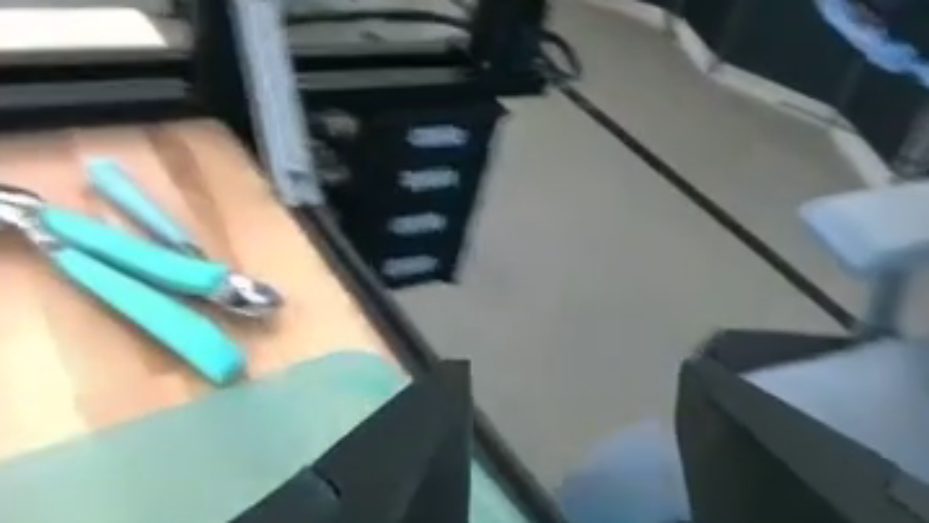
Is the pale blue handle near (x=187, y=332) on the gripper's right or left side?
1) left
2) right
1) left
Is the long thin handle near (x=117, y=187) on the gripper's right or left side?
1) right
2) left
2) left
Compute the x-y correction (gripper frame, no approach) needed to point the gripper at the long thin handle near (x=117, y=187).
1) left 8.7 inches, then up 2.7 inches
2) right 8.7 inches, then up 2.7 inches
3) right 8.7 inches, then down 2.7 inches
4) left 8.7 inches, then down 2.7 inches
4) left 8.7 inches, then down 2.7 inches
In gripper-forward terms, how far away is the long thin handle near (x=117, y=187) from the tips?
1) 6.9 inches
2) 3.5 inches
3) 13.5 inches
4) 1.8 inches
3) 13.5 inches
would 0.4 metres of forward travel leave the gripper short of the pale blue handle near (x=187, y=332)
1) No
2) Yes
1) No
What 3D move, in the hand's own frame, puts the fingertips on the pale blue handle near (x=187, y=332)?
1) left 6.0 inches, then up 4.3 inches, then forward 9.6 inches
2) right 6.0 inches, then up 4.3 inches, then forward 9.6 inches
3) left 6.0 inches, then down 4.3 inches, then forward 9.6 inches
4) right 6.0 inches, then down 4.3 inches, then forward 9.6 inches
3) left 6.0 inches, then down 4.3 inches, then forward 9.6 inches
